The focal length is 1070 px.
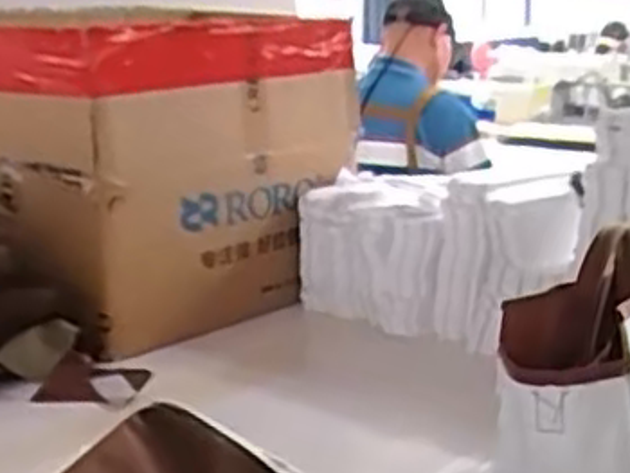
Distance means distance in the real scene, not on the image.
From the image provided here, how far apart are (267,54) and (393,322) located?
340 millimetres

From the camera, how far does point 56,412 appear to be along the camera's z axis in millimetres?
1032

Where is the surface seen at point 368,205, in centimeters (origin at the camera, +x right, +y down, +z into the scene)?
(6.0, -3.4, 122.3)

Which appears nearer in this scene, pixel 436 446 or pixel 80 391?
pixel 436 446

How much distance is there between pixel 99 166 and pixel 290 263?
28.4 cm

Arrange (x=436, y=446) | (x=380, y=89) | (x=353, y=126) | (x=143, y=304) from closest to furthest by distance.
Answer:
(x=436, y=446) < (x=143, y=304) < (x=353, y=126) < (x=380, y=89)

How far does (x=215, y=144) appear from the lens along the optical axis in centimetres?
118.3

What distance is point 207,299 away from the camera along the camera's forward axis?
123.2 cm

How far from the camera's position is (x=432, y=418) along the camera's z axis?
99.2 cm

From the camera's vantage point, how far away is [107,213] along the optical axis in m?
1.096

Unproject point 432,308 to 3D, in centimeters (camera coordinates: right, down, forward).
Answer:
(13.0, 7.9, 118.3)

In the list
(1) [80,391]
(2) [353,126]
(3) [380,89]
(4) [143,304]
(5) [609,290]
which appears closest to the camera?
(5) [609,290]

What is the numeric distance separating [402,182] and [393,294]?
13.8 centimetres

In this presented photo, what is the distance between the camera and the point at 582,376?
0.613m

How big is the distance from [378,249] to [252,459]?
52.7 centimetres

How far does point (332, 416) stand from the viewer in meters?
1.007

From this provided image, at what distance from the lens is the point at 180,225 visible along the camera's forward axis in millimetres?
1173

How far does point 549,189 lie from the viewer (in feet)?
3.786

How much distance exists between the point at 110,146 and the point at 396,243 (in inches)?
12.65

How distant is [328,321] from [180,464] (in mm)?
600

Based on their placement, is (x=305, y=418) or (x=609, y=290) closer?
(x=609, y=290)

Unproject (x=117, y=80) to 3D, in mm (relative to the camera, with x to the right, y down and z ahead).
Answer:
(-197, -157, 1138)

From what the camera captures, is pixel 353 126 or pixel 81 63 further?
pixel 353 126
